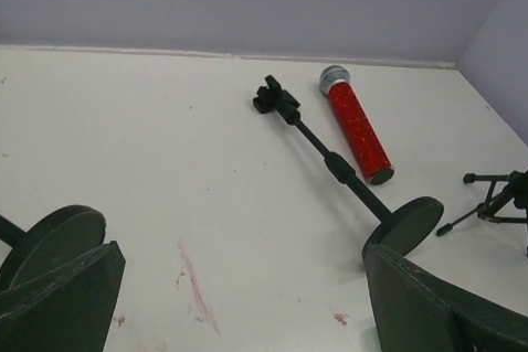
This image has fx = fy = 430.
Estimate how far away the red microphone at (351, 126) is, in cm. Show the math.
Physical size ~ 4.1 cm
Endpoints: (342, 131), (367, 119)
Apparent size = sqrt((367 - 342)**2 + (131 - 119)**2) = 28 px
Distance = focal length * physical size / apparent size = 430 * 4.1 / 28 = 63.0 cm
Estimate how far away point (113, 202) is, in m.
0.48
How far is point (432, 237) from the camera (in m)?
0.59
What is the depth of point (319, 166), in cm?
61.6
